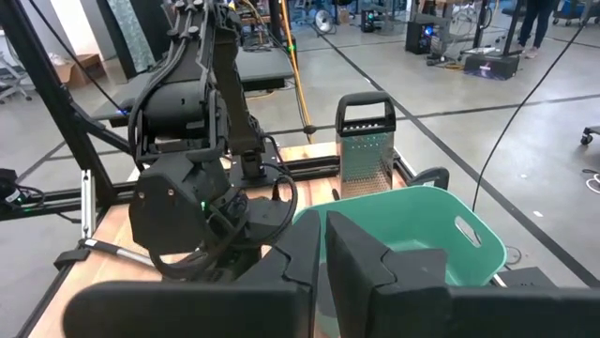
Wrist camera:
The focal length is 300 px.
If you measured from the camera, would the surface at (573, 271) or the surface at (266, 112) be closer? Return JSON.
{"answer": "surface at (573, 271)"}

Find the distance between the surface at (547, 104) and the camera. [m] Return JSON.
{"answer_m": 3.03}

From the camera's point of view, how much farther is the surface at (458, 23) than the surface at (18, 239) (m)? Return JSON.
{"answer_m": 3.03}

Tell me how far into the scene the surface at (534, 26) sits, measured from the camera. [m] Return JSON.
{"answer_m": 4.56}

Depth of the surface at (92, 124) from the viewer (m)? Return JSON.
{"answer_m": 0.64}

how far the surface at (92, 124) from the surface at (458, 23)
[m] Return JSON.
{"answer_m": 5.83}

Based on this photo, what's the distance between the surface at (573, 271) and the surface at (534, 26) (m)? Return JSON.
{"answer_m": 4.69}

